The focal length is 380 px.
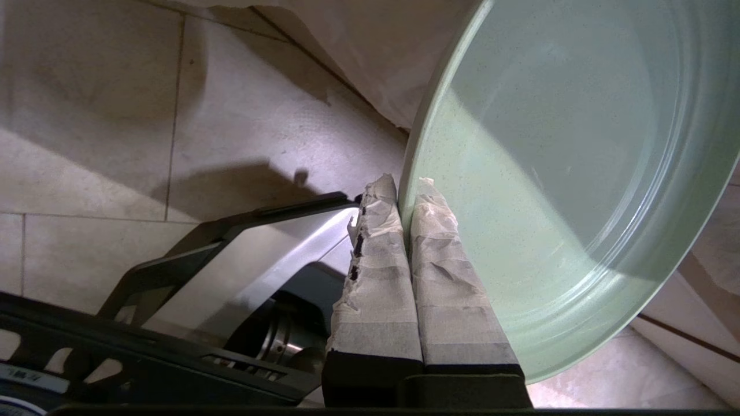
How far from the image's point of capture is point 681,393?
1.625m

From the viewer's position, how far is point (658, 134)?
0.185 m

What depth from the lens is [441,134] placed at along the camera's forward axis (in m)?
0.141

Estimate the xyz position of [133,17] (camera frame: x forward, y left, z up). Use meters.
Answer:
(0.538, 0.345, 0.284)

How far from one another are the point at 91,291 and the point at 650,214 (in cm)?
72.8

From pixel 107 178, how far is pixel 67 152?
0.060 metres

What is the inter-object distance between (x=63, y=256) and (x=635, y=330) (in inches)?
65.07

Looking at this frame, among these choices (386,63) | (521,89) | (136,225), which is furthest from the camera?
(136,225)

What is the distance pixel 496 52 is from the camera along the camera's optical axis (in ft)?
0.449

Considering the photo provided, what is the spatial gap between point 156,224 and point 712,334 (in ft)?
3.886

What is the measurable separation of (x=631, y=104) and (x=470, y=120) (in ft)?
0.296

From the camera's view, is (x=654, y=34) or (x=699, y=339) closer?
(x=654, y=34)

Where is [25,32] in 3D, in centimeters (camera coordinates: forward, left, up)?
(49.3, 45.7, 24.0)

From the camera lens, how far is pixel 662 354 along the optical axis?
1485mm

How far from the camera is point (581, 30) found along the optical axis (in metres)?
0.149

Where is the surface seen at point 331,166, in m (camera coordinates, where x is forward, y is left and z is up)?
(0.727, 0.077, 0.092)

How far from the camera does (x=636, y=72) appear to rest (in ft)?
0.554

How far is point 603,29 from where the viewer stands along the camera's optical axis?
0.501 feet

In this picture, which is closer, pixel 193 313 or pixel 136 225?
pixel 193 313

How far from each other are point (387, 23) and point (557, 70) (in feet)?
0.724

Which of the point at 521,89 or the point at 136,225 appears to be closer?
the point at 521,89

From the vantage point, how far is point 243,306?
456 mm

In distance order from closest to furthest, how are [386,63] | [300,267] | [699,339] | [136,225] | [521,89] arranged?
[521,89] → [386,63] → [300,267] → [136,225] → [699,339]
